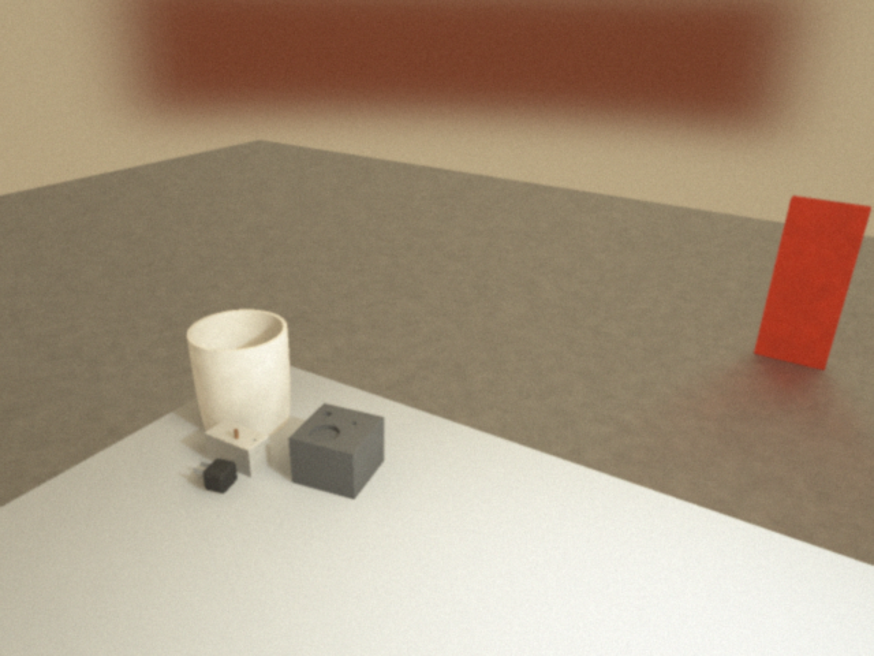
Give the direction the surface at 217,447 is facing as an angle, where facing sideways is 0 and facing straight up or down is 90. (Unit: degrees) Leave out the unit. 0
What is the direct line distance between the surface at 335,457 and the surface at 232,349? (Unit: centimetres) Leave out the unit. 25.8
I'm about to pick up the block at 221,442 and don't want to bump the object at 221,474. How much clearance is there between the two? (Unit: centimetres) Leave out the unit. 1.0
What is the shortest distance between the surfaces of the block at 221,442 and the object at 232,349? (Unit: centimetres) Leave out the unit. 0.6
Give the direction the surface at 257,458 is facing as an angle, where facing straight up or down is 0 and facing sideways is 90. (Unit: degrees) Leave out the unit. 90
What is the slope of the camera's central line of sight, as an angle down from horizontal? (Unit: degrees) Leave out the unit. 25
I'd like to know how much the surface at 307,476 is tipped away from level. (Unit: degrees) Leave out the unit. 90
